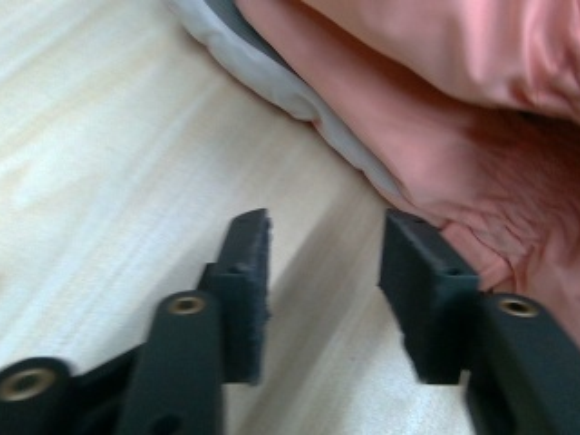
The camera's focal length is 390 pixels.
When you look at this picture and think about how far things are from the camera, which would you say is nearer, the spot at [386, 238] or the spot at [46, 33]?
The spot at [386, 238] is the nearer one.

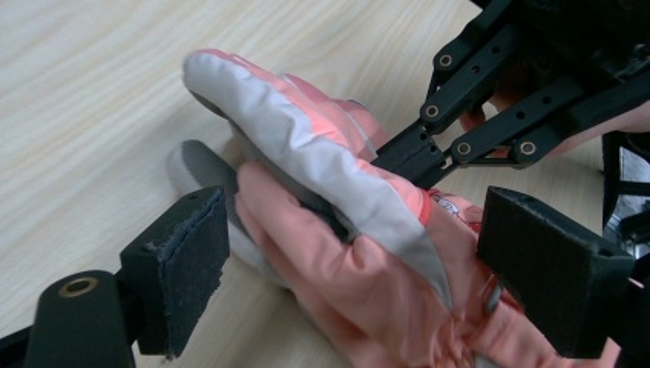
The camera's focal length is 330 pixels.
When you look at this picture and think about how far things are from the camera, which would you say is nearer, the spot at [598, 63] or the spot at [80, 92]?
The spot at [598, 63] is the nearer one.

